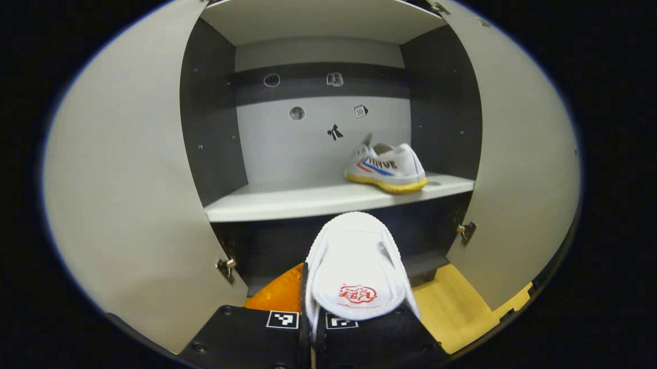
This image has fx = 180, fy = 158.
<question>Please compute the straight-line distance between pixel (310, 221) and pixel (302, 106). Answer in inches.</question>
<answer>The vector from pixel (310, 221) to pixel (302, 106) has a length of 13.4 inches.</answer>
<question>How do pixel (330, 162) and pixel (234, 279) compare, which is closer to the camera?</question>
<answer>Between pixel (330, 162) and pixel (234, 279), the one closer to the camera is pixel (234, 279).</answer>
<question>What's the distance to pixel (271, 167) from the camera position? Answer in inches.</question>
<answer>Along the camera's viewing axis, pixel (271, 167) is 16.5 inches out.</answer>
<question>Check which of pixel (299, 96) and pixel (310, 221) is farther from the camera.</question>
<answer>Given pixel (299, 96) and pixel (310, 221), the farther one from the lens is pixel (310, 221).</answer>
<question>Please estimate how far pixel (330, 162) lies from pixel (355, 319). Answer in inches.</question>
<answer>As the crow flies, pixel (330, 162) to pixel (355, 319) is 15.8 inches.</answer>
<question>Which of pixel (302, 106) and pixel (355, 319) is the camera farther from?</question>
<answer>Comparing pixel (355, 319) and pixel (302, 106), the more distant object is pixel (302, 106).</answer>
